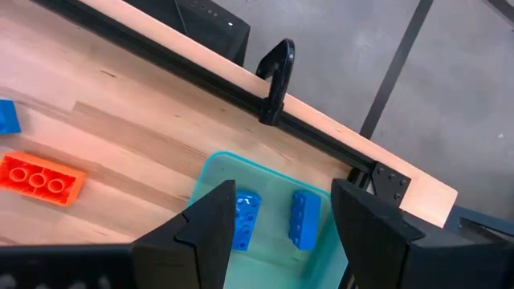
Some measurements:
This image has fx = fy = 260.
gripper move to the blue block at (306, 205) (L/R, U/D, F/B): right 42 millimeters / down 121 millimeters / forward 170 millimeters
